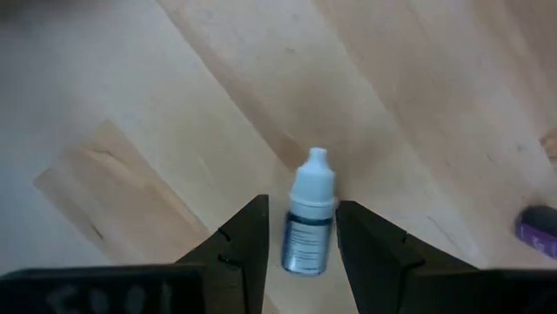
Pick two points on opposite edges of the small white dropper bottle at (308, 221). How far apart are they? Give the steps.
Physical span: about 5.1 cm
Edges: (301, 275), (319, 148)
Span in the image = sqrt((319 - 301)^2 + (275 - 148)^2) = 128 px
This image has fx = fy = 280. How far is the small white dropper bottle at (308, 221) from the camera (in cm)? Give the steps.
Depth = focal length * physical span / span in the image = 280 * 5.1 / 128 = 11.2 cm
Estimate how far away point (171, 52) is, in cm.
10.8
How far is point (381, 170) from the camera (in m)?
0.12
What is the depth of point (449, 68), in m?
0.11
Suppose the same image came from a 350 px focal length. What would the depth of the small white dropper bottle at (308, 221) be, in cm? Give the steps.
Depth = focal length * physical span / span in the image = 350 * 5.1 / 128 = 13.9 cm
